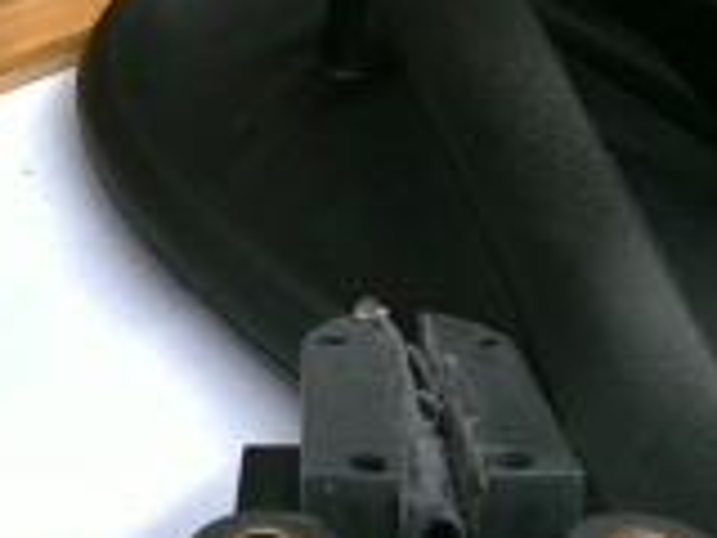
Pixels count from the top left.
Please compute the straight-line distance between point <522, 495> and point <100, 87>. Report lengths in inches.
6.7

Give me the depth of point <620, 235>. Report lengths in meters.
0.148

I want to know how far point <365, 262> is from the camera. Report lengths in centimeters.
18.7

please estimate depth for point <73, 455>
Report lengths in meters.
0.173

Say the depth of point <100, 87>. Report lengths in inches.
8.7

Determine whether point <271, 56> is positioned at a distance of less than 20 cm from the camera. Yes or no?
No

